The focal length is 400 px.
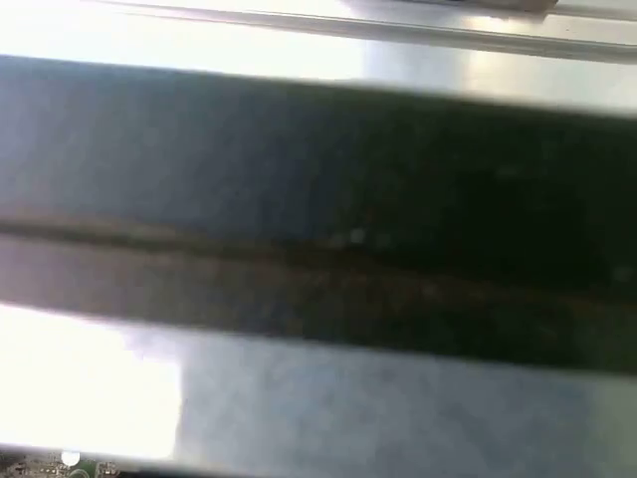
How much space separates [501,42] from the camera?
20.0cm

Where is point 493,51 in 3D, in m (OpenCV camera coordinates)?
(0.090, -0.099, 0.200)

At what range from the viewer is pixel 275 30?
0.672 ft

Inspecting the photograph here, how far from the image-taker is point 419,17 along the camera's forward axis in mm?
202

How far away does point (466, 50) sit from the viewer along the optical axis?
20.1cm

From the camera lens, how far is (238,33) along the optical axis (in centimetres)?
20.5

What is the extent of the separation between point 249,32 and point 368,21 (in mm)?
62

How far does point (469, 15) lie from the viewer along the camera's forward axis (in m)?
0.20

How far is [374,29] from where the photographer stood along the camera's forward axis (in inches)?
7.98

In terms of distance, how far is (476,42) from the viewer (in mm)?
201

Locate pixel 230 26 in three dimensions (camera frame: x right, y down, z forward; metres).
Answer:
(-0.045, -0.114, 0.205)

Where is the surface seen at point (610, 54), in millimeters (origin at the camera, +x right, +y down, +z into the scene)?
(148, -96, 196)

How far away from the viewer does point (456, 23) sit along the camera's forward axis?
0.660ft
